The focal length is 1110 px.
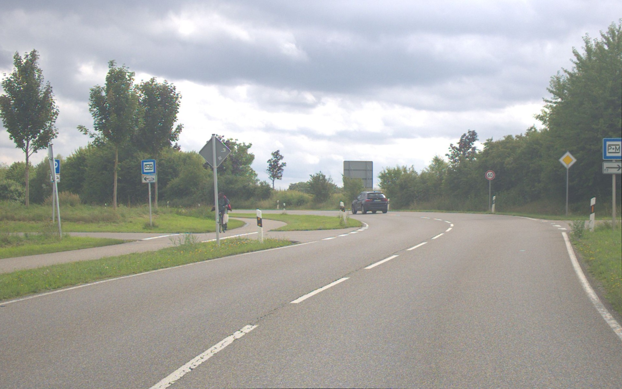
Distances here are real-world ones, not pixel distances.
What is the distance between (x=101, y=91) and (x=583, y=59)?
24.9 m

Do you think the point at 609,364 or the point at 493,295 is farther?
the point at 493,295

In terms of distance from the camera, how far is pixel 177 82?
57.9 m

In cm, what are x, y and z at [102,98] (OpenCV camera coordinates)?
(-917, -406, 4938)

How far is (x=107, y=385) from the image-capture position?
8125 millimetres

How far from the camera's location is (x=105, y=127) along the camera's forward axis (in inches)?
1954

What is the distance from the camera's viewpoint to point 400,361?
9169mm

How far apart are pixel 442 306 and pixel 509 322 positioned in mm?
1603

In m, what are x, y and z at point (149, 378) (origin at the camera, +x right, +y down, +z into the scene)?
(-1.21, 1.42, 8.43)

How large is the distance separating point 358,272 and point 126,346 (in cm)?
891

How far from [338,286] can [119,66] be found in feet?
117

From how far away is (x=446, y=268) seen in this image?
19.5 m

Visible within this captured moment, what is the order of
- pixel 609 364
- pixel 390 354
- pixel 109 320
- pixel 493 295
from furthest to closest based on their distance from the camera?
pixel 493 295
pixel 109 320
pixel 390 354
pixel 609 364

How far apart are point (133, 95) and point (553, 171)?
2602cm

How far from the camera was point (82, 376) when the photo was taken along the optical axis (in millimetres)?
8479

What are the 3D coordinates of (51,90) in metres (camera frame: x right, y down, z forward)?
(-12.14, -4.68, 52.35)

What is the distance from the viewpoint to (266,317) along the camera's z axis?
1218 cm

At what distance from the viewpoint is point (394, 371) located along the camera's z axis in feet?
29.0

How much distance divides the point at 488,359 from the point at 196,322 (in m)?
3.59

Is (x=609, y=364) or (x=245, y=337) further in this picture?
(x=245, y=337)

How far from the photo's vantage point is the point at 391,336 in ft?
35.0

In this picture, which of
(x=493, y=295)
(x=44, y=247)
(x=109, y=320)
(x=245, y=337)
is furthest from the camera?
(x=44, y=247)

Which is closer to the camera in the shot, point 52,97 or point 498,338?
point 498,338
